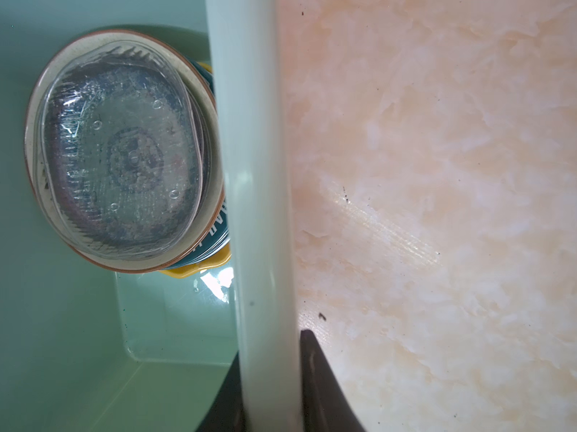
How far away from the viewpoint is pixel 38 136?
0.633ft

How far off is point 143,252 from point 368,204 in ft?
0.69

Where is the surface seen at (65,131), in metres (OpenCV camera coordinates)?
(-0.194, -0.069, 0.199)

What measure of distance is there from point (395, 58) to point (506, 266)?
0.20m

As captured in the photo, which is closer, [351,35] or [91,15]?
[91,15]

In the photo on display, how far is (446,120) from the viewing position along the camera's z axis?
0.717ft

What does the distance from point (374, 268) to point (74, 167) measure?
0.29m

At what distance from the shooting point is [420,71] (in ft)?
0.70

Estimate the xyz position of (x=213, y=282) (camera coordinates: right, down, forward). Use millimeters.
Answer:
(-83, 68, 267)

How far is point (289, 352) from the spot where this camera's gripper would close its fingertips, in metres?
0.04

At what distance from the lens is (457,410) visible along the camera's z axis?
10.31 inches

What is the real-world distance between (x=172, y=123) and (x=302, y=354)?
0.20m

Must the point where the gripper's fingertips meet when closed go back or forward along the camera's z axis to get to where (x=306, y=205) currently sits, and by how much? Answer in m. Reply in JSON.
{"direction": "forward", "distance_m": 0.148}

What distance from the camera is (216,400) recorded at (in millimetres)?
64

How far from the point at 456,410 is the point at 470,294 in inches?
4.63

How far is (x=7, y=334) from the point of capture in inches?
7.30

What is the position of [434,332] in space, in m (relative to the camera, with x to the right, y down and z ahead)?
(0.144, 0.108, 0.251)

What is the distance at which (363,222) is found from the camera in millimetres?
241

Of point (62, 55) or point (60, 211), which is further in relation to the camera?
point (60, 211)

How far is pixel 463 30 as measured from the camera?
205 millimetres

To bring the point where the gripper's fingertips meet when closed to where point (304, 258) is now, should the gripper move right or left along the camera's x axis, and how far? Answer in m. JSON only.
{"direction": "right", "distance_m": 0.022}

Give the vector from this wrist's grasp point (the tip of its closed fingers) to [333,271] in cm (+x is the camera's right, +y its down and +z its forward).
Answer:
(5.1, 0.6, 15.6)

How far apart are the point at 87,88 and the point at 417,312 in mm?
355

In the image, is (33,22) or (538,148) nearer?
(33,22)

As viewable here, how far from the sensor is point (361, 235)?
24.3cm
